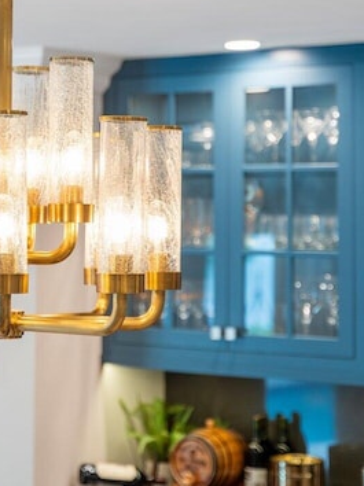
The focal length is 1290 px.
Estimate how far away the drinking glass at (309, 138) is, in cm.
416.4
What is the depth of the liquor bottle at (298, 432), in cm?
462.9
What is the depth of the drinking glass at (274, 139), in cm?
424.2
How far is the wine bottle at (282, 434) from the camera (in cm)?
456.6
